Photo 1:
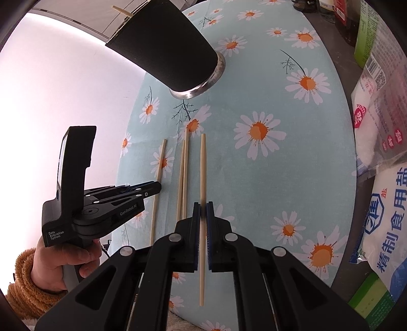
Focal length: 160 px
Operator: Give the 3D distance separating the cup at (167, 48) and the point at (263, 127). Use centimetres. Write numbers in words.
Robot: sixteen centimetres
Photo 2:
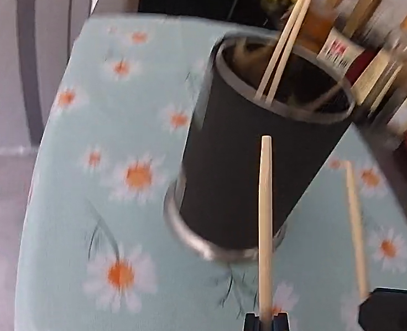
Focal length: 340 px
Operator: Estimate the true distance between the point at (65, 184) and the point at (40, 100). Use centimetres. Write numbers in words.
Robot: one hundred twelve centimetres
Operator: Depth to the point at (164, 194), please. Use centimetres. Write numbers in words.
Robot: thirty-three centimetres
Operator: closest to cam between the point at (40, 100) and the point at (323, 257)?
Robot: the point at (323, 257)
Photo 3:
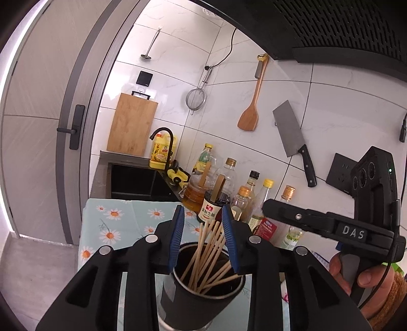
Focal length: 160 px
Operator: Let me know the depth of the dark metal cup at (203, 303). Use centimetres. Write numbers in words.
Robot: thirteen centimetres
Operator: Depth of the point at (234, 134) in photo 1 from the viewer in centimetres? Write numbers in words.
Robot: nineteen centimetres
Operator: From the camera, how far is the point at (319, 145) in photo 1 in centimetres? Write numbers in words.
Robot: thirteen centimetres
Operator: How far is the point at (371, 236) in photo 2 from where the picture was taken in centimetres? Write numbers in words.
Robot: thirty-five centimetres
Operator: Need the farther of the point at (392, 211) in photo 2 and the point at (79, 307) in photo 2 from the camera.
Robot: the point at (392, 211) in photo 2
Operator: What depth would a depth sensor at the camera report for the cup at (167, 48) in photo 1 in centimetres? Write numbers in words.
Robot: fifteen centimetres
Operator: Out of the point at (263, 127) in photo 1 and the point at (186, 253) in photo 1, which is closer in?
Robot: the point at (186, 253) in photo 1
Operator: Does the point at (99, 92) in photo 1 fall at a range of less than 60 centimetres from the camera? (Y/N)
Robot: N
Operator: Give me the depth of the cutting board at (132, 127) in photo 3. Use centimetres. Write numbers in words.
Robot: eighty-seven centimetres
